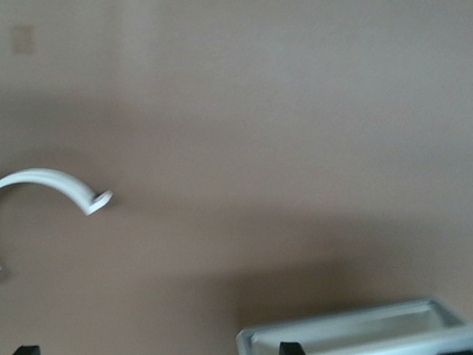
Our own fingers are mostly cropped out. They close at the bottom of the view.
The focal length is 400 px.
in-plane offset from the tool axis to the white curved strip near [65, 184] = left: 13.0 centimeters, up: 5.4 centimeters
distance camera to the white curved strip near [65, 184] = 46.1 centimeters
